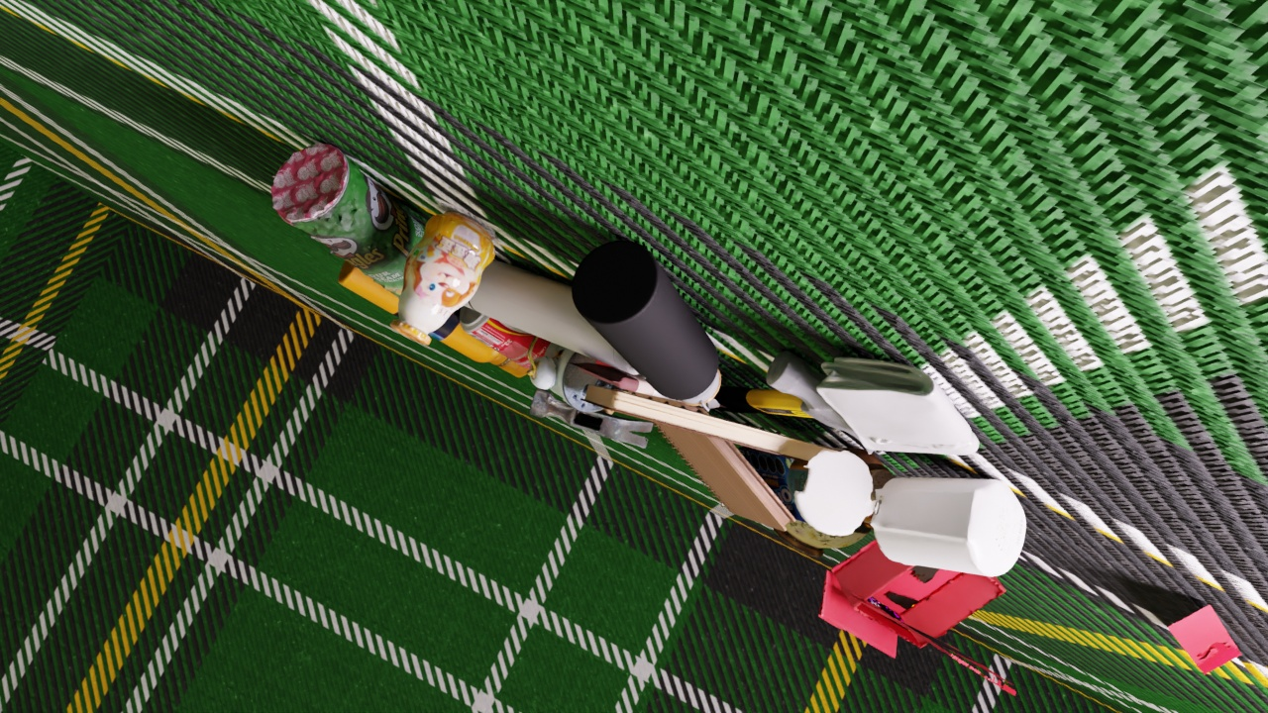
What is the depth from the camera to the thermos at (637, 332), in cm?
69.1
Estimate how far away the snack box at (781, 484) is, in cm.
105.6
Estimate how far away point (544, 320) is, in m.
0.788
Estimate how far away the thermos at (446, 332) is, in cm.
102.3
